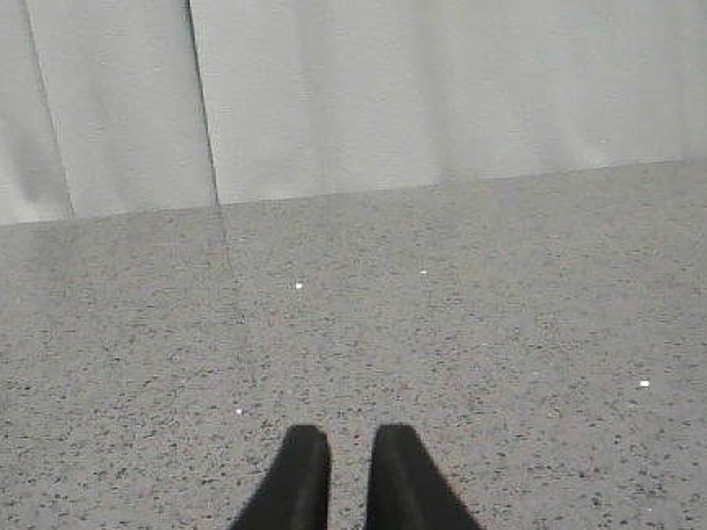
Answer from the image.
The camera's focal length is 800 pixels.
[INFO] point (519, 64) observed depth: 58.5 cm
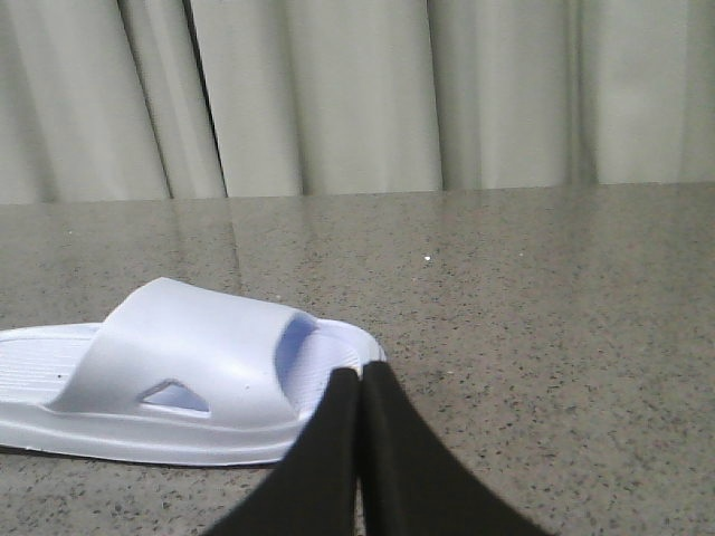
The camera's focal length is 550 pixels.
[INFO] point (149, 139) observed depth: 68.9 cm
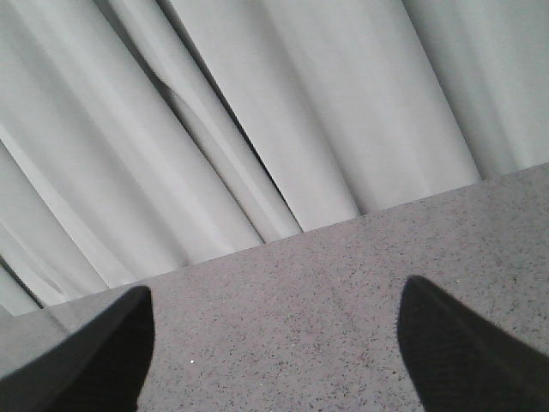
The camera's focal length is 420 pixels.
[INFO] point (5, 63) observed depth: 63.4 cm
